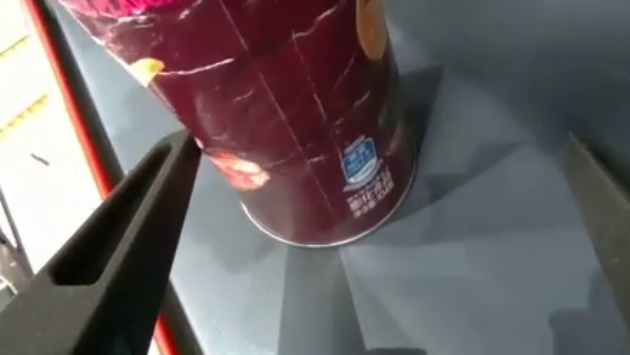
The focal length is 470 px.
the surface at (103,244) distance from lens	92 mm
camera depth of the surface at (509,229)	158 mm
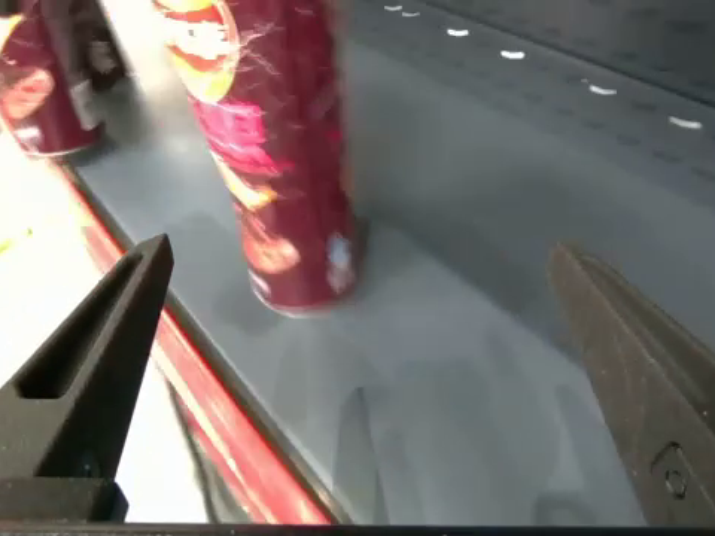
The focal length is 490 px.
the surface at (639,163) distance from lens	349 mm
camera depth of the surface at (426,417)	245 mm
